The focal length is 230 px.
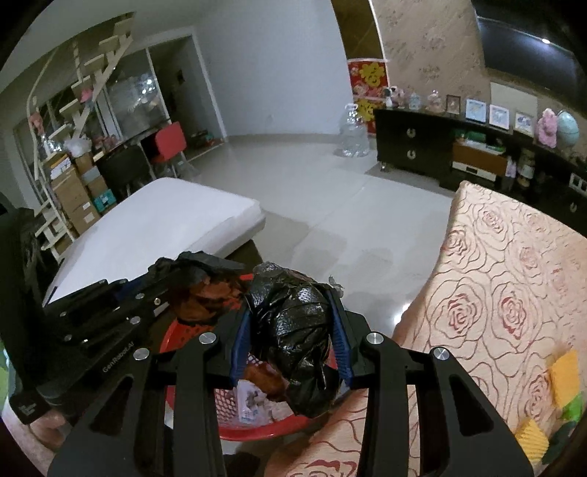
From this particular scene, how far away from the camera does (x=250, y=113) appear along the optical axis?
103.38 inches

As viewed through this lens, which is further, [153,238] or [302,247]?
[302,247]

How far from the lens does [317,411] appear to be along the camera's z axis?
0.254 feet

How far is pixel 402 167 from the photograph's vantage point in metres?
1.272

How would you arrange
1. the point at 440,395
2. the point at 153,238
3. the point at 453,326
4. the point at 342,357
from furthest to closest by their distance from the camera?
the point at 153,238 → the point at 453,326 → the point at 342,357 → the point at 440,395

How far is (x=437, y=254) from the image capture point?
80.1 centimetres

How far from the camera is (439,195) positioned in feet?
3.552

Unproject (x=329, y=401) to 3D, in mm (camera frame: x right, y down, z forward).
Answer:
(17, 69, 80)

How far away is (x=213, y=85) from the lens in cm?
271.4

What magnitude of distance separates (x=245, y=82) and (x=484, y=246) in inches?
117.73

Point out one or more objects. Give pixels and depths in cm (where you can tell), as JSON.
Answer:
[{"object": "rose-pattern cloth", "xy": [495, 292]}, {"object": "balled-up shiny black plastic bag", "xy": [294, 330], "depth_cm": 9.2}]

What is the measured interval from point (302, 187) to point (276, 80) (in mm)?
1502

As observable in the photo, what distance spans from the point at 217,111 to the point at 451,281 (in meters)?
3.774

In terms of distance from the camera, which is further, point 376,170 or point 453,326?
point 376,170

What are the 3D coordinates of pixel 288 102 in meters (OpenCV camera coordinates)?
(-0.035, -1.504, 2.116)

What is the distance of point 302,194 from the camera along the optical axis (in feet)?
4.582

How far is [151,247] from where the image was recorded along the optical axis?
0.466 m

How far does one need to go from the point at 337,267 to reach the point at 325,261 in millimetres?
60
